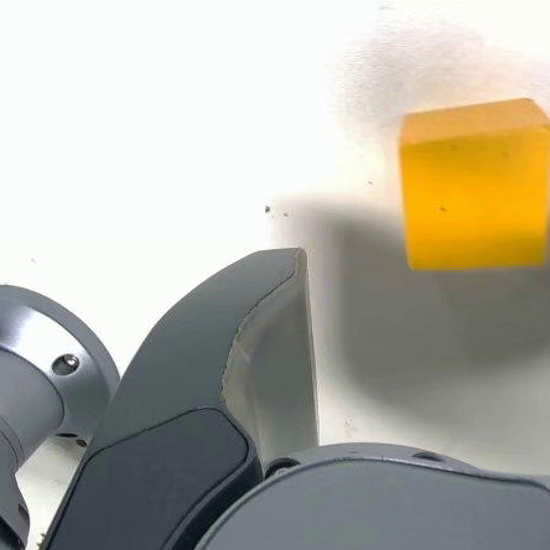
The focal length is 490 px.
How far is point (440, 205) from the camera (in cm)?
14.0
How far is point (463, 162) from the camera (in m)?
0.133
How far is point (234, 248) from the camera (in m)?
0.211
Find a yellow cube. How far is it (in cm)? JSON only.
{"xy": [473, 160], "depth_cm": 13.2}
